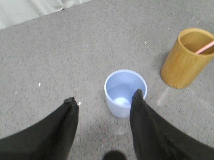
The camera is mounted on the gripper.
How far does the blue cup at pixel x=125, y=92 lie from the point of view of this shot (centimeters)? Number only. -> 38.0
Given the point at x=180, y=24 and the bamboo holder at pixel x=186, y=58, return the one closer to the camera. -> bamboo holder at pixel x=186, y=58
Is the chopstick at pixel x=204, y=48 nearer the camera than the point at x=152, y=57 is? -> yes
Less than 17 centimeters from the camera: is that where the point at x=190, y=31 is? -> no
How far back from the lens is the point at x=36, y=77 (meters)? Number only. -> 0.438
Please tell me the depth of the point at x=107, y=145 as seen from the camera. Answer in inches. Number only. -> 13.6
